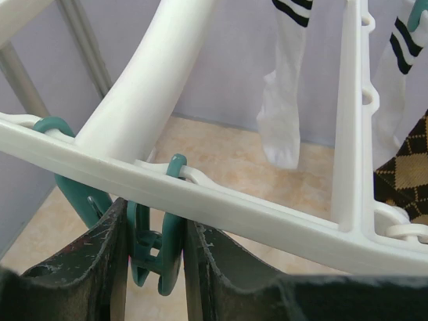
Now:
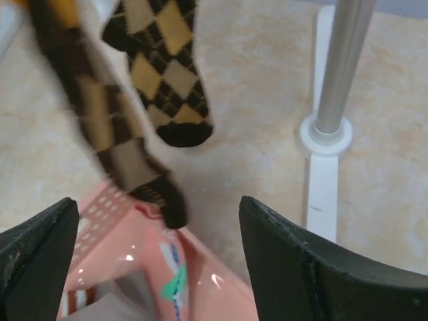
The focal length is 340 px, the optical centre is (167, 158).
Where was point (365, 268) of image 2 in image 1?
on the gripper
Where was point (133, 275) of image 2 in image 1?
out of view
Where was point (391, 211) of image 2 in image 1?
out of view
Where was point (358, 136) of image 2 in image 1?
out of view
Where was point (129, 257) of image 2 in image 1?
out of view
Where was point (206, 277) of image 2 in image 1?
out of view
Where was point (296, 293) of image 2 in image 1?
on the gripper
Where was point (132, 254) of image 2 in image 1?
out of view
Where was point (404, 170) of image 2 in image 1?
out of view
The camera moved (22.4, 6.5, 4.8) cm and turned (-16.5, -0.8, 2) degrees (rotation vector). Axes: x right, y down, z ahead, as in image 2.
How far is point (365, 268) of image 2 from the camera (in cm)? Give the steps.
Match in image 1: it moves with the camera, so can't triangulate
Depth by eye ≈ 7.6 cm
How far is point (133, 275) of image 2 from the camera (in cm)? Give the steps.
Match in image 1: out of view, so can't triangulate
Depth by eye ≈ 36.9 cm
